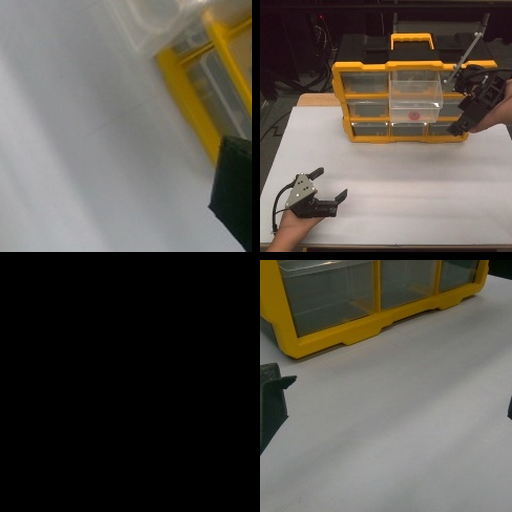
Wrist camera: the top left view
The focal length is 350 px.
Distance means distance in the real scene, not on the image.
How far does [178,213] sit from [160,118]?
4.21 inches

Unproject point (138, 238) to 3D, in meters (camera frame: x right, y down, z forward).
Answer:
(0.013, 0.124, 0.380)

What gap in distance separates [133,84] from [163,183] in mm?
113

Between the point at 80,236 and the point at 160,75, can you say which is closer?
the point at 80,236

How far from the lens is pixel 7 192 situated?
35.0cm

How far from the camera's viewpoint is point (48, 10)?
36.8cm

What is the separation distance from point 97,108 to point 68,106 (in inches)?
1.22

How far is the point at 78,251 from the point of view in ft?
1.20

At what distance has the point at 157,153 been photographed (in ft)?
1.27

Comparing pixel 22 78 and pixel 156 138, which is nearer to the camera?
pixel 22 78

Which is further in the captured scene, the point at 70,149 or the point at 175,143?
the point at 175,143

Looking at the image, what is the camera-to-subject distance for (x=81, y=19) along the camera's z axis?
1.234ft

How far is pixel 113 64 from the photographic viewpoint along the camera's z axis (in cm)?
38.2

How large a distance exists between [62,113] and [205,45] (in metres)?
0.16

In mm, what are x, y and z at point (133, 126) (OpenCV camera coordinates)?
(7, 0, 384)

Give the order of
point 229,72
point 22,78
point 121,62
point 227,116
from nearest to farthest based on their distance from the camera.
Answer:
point 229,72 < point 227,116 < point 22,78 < point 121,62

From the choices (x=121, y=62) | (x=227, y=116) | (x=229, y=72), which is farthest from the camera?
(x=121, y=62)

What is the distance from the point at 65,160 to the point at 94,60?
0.368 feet

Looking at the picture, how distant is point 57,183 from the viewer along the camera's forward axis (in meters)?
0.36

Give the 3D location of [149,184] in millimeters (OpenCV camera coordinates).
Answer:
(25, 65, 385)

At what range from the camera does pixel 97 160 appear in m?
0.37

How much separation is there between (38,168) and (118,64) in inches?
5.59

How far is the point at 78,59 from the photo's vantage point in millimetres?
374
